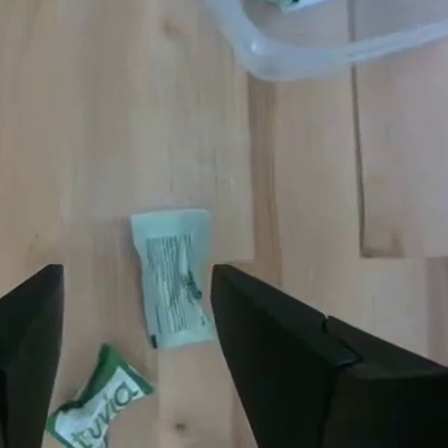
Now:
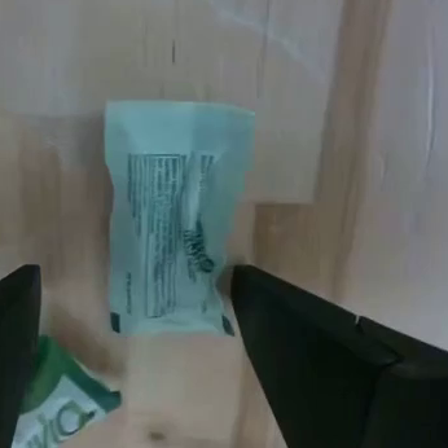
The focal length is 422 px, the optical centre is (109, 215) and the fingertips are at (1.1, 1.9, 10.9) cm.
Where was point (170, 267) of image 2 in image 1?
[178, 299]
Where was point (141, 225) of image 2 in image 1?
[158, 276]
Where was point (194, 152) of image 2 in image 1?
[181, 234]
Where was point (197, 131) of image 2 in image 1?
[181, 223]
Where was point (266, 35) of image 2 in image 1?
[216, 175]
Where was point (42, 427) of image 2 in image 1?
[105, 403]
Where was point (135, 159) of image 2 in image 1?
[149, 241]
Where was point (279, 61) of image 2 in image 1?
[224, 186]
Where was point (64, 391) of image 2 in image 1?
[118, 376]
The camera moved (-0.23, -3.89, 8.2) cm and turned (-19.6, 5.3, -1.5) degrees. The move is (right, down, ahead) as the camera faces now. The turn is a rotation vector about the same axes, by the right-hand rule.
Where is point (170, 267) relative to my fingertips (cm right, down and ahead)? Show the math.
In image 1: (178, 299)
Lens distortion: small
Without the rotation = (178, 299) rotated by (19.6, -5.3, 1.5) degrees = (137, 154)
Shift in y = 154 - 267 = -113 px
Pixels from centre = 154 - 215 = -61 px
Depth = (focal length * move down - pixels from centre * move ahead) / shift = (422 * (-3.89) - (-61) * 8.2) / (-113) = (-1641.58 - (-500.2)) / (-113) = -1141.38 / (-113) = 10.1 cm
Right of the camera = (x - centre x) * depth / focal length = (170 - 109) * 10.1 / 422 = 1.5 cm
Down from the camera = (y - centre y) * depth / focal length = (267 - 215) * 10.1 / 422 = 1.2 cm
Offset = (right, down, depth) - fingertips = (1.5, 1.2, 10.1) - (1.1, 1.9, 10.9) = (0.4, -0.7, -0.8) cm
Is that point where the fingertips would close? yes
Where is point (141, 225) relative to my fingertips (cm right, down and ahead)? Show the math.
In image 1: (158, 276)
Lens distortion: small
Without the rotation = (158, 276) rotated by (19.6, -5.3, 1.5) degrees = (119, 131)
Shift in y = 131 - 225 = -94 px
Pixels from centre = 131 - 215 = -84 px
Depth = (focal length * move down - pixels from centre * move ahead) / shift = (422 * (-3.89) - (-84) * 8.2) / (-94) = (-1641.58 - (-688.8)) / (-94) = -952.78 / (-94) = 10.1 cm
Right of the camera = (x - centre x) * depth / focal length = (141 - 109) * 10.1 / 422 = 0.8 cm
Down from the camera = (y - centre y) * depth / focal length = (225 - 215) * 10.1 / 422 = 0.2 cm
Offset = (right, down, depth) - fingertips = (0.8, 0.2, 10.1) - (1.1, 1.9, 10.9) = (-0.3, -1.7, -0.8) cm
Is that point where the fingertips would close? maybe
